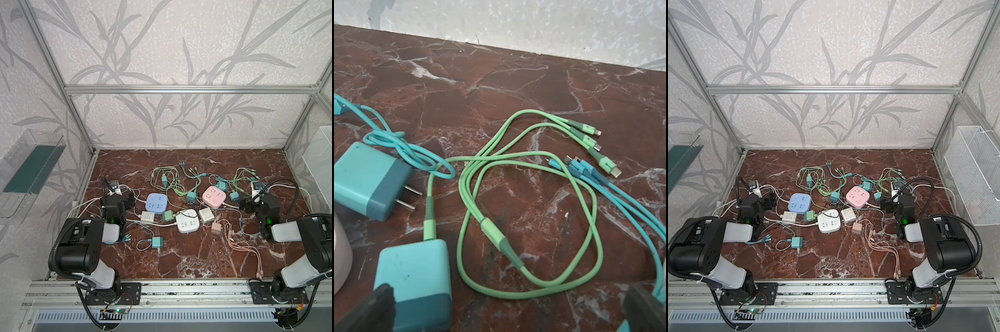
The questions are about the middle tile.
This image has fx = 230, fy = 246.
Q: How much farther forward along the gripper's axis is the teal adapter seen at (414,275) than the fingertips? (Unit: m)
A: 0.031 m
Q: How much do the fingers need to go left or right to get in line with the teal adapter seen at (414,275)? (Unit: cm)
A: 5.2 cm left
